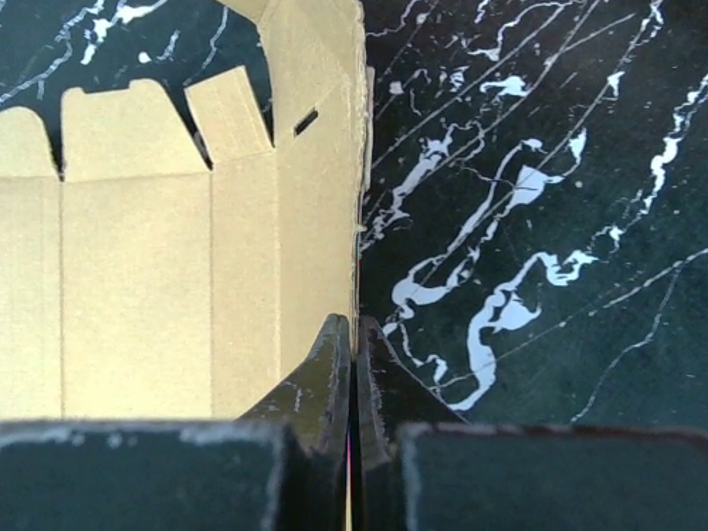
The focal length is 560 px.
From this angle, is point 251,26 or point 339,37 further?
point 251,26

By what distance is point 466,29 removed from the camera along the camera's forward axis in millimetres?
267

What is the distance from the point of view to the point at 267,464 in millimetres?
36

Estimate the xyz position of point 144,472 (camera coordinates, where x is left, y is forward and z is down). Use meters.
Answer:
(0.012, 0.033, 0.012)

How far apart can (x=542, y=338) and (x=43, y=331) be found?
25.2 cm

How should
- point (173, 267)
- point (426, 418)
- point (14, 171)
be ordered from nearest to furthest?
point (426, 418) < point (173, 267) < point (14, 171)

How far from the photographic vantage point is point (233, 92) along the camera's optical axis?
0.885ft

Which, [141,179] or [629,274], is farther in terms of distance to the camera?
[141,179]

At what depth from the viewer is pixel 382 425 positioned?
79 mm

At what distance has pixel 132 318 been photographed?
0.920 ft

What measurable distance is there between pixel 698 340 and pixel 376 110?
0.185m

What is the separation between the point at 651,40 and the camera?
253 mm

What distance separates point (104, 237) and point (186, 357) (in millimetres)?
75

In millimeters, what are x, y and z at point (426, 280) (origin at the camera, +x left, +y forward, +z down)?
(-35, 270, 7)

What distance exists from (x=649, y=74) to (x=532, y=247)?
0.096m

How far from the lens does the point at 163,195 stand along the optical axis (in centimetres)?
27.8

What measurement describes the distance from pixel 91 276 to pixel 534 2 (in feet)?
0.847

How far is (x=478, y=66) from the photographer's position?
0.873 feet

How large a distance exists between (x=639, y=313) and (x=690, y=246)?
0.038 metres

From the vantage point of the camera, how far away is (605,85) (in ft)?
0.843

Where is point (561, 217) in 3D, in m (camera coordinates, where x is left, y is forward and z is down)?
(-0.098, 0.260, -0.022)

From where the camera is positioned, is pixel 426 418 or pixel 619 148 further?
pixel 619 148

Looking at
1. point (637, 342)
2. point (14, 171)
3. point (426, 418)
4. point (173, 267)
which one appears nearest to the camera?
point (426, 418)
